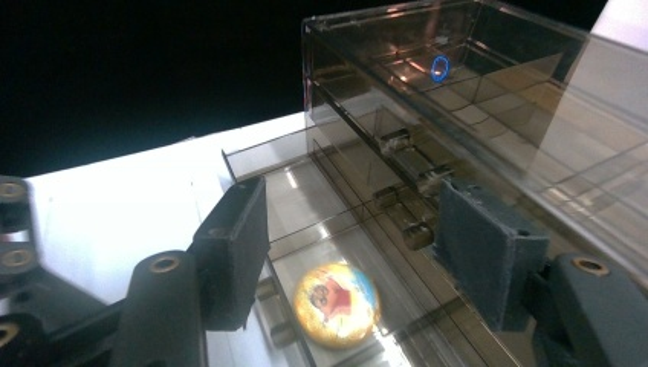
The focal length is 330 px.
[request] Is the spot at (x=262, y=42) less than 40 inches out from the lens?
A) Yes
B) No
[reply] A)
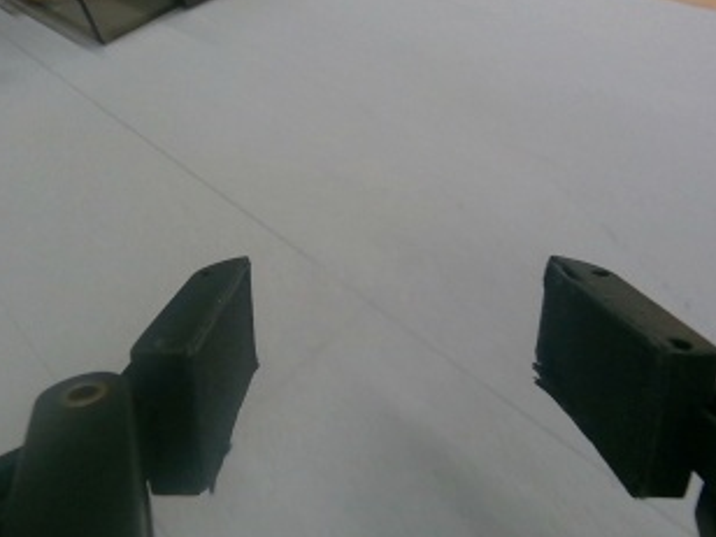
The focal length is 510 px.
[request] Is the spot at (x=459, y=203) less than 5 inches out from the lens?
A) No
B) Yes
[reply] A)
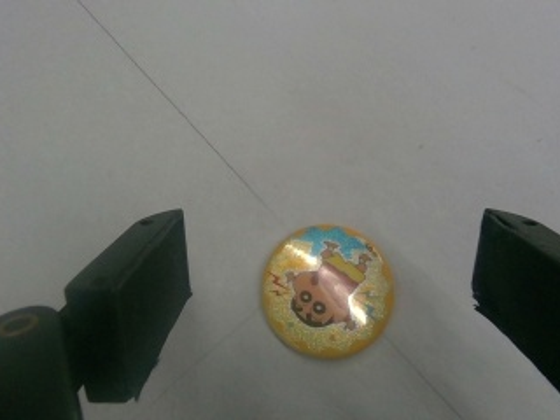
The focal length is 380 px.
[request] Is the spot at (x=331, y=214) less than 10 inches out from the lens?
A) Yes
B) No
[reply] A)
